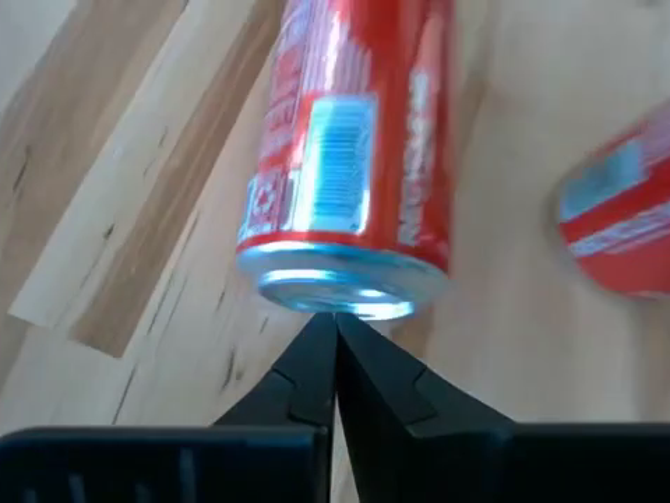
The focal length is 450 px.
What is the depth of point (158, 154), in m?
0.18
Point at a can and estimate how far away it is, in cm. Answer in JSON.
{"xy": [342, 252], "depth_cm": 11.4}
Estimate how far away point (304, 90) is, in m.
0.13
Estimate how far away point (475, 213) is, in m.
0.19
